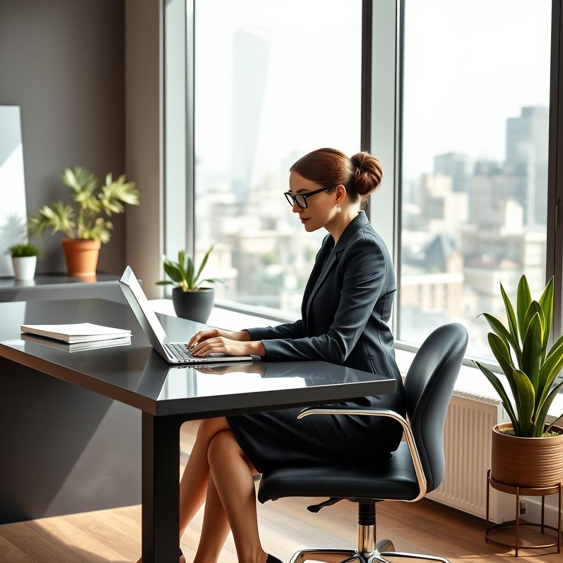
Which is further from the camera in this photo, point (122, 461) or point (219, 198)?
point (219, 198)

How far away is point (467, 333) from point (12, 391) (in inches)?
73.4

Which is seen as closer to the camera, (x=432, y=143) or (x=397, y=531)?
(x=397, y=531)

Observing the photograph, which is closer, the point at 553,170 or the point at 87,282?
the point at 553,170

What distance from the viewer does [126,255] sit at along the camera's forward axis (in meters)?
5.99

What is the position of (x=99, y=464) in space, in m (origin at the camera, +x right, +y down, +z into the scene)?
(-0.76, 0.77, 3.47)

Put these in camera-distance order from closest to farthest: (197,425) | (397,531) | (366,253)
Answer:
(366,253) → (397,531) → (197,425)

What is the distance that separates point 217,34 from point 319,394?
3894mm

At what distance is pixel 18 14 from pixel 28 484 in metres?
3.33

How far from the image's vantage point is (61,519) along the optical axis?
133 inches

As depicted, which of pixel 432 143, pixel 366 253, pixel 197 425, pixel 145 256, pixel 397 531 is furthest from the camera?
pixel 145 256

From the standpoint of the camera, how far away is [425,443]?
229 centimetres

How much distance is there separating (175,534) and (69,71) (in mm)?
4332

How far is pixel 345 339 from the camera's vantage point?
7.81 ft

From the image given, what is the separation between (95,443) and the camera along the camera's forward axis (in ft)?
11.4

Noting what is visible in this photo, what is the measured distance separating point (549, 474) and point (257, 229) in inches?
107

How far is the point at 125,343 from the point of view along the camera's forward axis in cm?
255

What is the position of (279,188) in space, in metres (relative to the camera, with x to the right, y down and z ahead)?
(-0.02, -0.57, 5.08)

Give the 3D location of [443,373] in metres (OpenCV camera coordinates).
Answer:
(0.45, 0.25, 2.30)

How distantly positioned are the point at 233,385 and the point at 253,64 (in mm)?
3577

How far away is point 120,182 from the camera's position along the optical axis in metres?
5.57

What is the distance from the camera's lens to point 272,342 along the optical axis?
92.5 inches

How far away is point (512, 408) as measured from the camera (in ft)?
9.91
